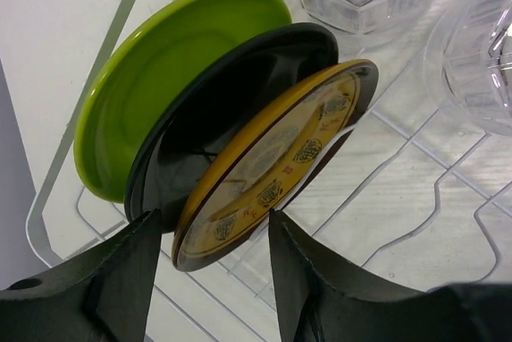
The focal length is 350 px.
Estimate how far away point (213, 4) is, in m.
0.15
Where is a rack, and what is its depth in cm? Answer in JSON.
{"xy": [411, 200], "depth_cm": 24.7}
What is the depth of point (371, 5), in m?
0.14
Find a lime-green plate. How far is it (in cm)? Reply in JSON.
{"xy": [217, 17], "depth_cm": 16.6}
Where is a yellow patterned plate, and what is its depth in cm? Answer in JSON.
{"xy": [271, 154], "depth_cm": 18.6}
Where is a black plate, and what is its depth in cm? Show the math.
Location: (272, 55)
Endpoints: (126, 213), (312, 23)
Span in pixels = sqrt((312 - 126)**2 + (213 - 23)**2) = 266 px
Actual span ~ 11.9 cm
Depth = focal length * actual span / span in pixels = 350 * 11.9 / 266 = 15.7 cm
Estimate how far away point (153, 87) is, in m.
0.18
